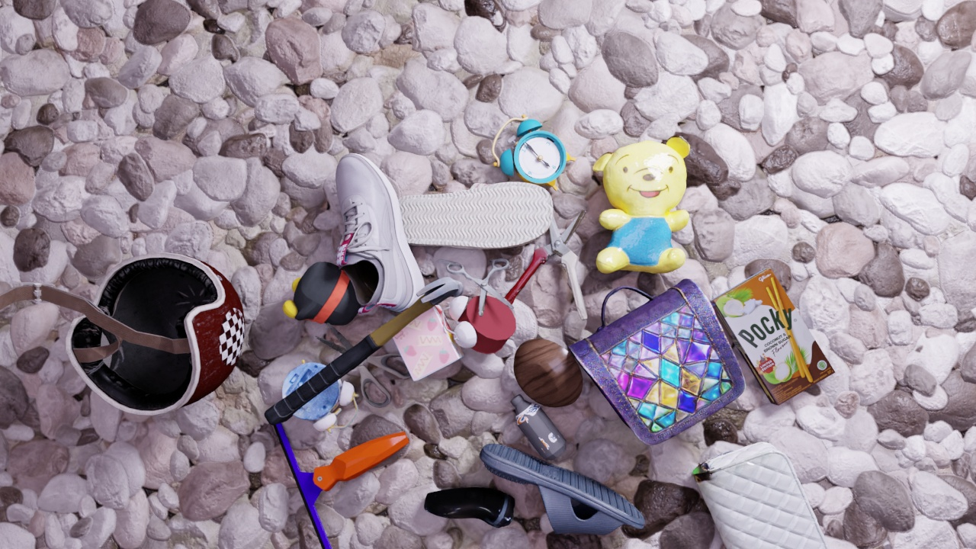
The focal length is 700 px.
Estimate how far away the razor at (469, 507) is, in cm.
108.7
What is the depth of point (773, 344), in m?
1.073
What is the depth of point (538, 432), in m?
1.065
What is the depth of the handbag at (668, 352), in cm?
104.9
